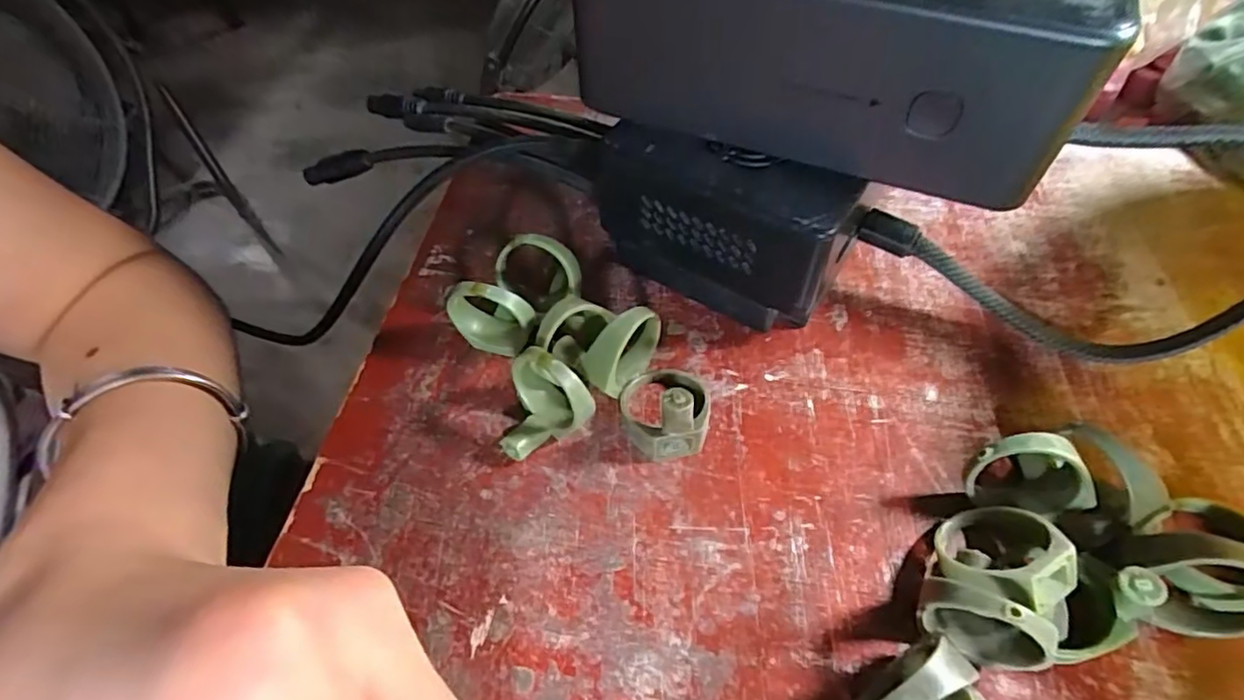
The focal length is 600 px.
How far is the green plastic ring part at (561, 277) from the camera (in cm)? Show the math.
Opposite edges: (494, 272), (581, 272)
Real span: about 2.8 cm
Span in the image = 581 - 494 = 87 px
Depth = focal length * real span / span in the image = 600 * 2.8 / 87 = 19.3 cm
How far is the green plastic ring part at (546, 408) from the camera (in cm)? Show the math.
Opposite edges: (528, 348), (527, 456)
Real span: about 3.1 cm
Span in the image = sqrt((528 - 527)^2 + (456 - 348)^2) = 108 px
Depth = focal length * real span / span in the image = 600 * 3.1 / 108 = 17.2 cm
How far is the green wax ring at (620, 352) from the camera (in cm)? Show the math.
Opposite edges: (654, 312), (593, 386)
Real span: about 2.9 cm
Span in the image = sqrt((654 - 593)^2 + (386 - 312)^2) = 96 px
Depth = focal length * real span / span in the image = 600 * 2.9 / 96 = 18.1 cm
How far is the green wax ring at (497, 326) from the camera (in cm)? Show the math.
Opposite edges: (445, 299), (530, 333)
Real span: about 2.9 cm
Span in the image = sqrt((530 - 445)^2 + (333 - 299)^2) = 92 px
Depth = focal length * real span / span in the image = 600 * 2.9 / 92 = 18.9 cm
